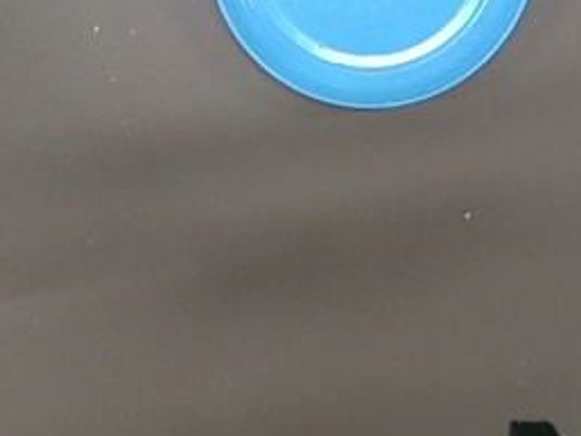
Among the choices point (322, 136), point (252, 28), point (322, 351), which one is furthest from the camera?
point (322, 351)

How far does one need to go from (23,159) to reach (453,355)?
31.7cm

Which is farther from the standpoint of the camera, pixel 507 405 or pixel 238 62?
pixel 507 405

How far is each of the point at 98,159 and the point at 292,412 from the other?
0.221m

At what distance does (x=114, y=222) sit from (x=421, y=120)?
0.696ft

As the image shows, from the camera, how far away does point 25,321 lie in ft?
1.994

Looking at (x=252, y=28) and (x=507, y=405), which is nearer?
(x=252, y=28)

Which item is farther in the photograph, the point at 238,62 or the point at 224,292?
the point at 224,292

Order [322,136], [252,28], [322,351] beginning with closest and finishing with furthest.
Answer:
[252,28] → [322,136] → [322,351]

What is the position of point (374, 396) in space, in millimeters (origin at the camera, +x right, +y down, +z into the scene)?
(58, 122, 625)

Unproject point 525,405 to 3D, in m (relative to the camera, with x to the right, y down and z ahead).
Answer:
(0.164, 0.129, 0.627)

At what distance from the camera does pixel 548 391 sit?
2.045 feet

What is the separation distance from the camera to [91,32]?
54.4cm

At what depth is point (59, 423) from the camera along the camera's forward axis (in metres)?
0.632

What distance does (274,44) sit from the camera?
0.533m

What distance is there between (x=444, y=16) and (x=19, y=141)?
0.928 ft

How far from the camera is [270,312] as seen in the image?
60.5 centimetres

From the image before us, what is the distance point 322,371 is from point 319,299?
0.053 metres

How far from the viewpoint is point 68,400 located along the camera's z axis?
0.627 meters

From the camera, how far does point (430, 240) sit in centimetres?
58.8

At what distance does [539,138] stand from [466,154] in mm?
48

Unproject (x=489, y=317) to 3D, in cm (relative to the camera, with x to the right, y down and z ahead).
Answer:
(13.6, 6.6, 60.6)

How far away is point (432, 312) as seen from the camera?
605 millimetres
